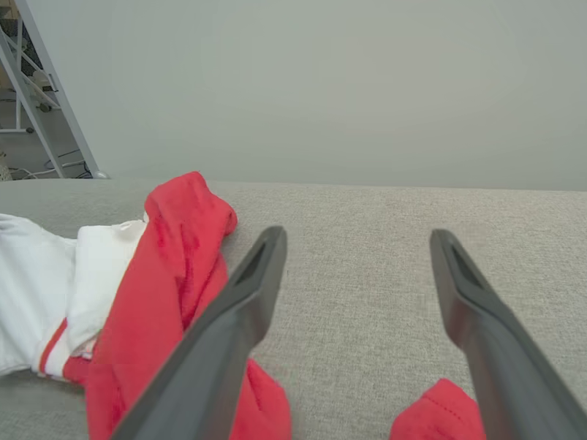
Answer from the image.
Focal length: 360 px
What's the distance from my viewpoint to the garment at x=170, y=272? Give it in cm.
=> Close to 22 centimeters.
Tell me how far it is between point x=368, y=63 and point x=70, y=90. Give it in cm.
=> Around 59 centimeters, point to point.
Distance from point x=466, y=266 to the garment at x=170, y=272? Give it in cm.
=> Around 18 centimeters.
